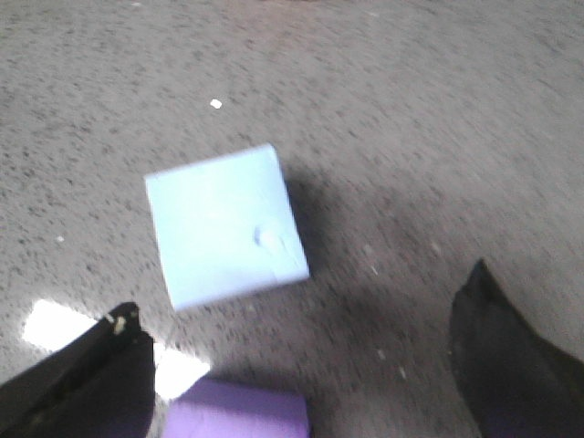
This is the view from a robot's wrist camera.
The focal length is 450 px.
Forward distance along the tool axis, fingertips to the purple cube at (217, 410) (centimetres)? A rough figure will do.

4 cm

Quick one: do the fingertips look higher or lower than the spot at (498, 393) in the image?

higher

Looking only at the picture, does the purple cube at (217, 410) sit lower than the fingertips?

yes

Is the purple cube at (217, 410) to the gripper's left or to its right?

left

